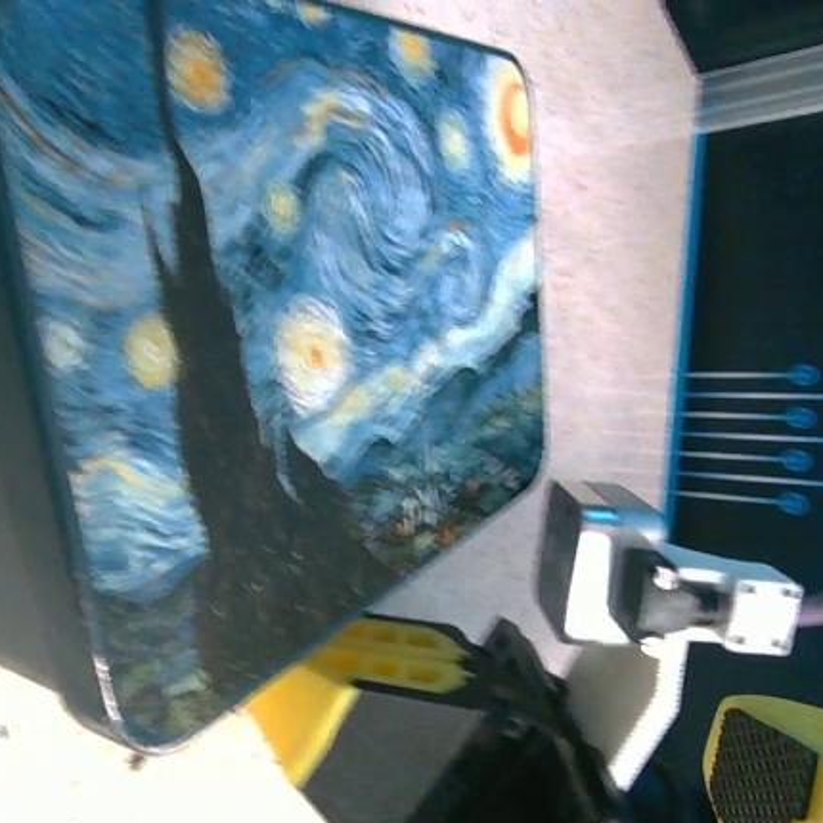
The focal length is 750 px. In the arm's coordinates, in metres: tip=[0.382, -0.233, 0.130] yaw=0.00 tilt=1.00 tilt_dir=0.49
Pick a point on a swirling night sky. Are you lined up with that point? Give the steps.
Swirling night sky: at (358, 148)
Where the gripper would land if it went straight down: (125, 663)
Gap right in the image ~ 0.058 m
Gap up in the image ~ 0.094 m
Image right, in the arm's axes = (cos(yaw), sin(yaw)) = (cos(0.00), sin(0.00)) = (1.000, 0.000)
Image up, in the arm's axes = (-sin(yaw), cos(yaw)) = (0.000, 1.000)
Move = gap right * image right + gap up * image up = 0.058 * (1.000, 0.000) + 0.094 * (0.000, 1.000) = (0.058, 0.094) m
Goal = tip + move = (0.382, -0.233) + (0.058, 0.094) = (0.440, -0.139) m
Distance to move = sqrt(0.058**2 + 0.094**2) = 0.110 m
Lined up (within 0.02 m)? 0.110 >= 0.02, so no
